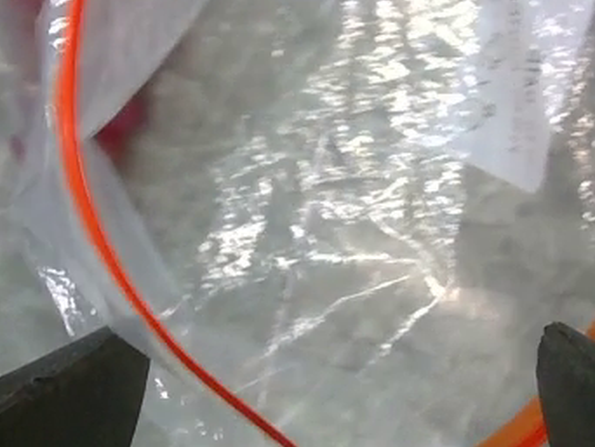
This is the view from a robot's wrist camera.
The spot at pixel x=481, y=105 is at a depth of 20 centimeters.
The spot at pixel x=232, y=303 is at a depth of 26 centimeters.
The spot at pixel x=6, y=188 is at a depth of 35 centimeters.
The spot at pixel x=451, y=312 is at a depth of 21 centimeters.
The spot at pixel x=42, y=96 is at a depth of 32 centimeters.
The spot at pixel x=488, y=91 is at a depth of 20 centimeters.
